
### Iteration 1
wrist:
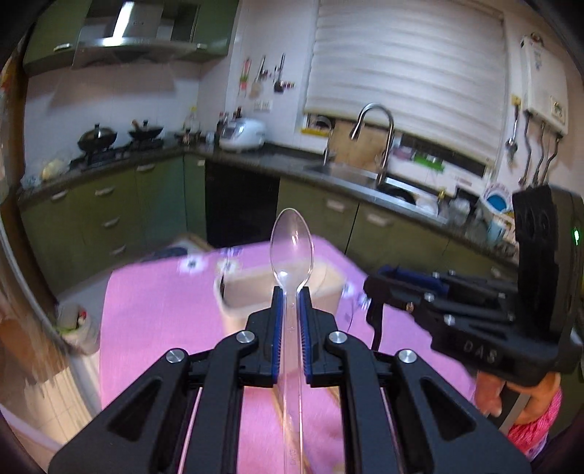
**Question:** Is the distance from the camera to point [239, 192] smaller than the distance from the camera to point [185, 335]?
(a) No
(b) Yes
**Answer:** (a) No

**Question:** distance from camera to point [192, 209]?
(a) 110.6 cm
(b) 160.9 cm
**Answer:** (b) 160.9 cm


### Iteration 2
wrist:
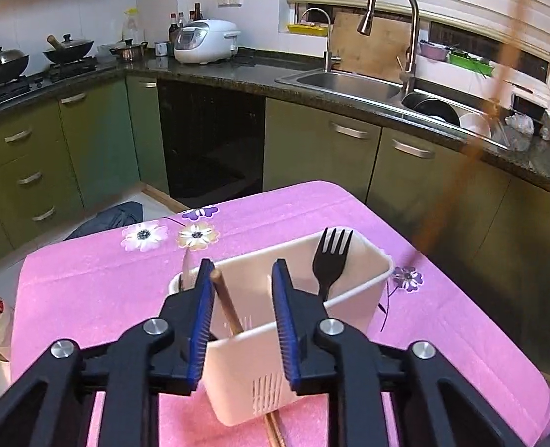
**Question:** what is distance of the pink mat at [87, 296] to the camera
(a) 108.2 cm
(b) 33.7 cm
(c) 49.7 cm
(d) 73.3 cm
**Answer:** (b) 33.7 cm

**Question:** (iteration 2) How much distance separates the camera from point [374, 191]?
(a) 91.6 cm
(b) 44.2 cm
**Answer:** (a) 91.6 cm

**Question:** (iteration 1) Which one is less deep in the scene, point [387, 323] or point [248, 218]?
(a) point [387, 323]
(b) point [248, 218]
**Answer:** (a) point [387, 323]

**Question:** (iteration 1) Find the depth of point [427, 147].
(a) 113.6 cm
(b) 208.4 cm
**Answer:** (a) 113.6 cm

